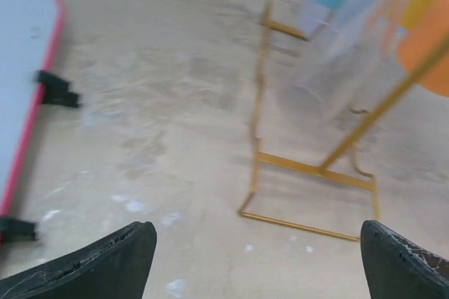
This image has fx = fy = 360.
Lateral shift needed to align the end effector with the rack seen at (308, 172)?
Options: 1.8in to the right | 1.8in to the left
1.8in to the right
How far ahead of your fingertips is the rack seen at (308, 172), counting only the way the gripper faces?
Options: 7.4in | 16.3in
7.4in
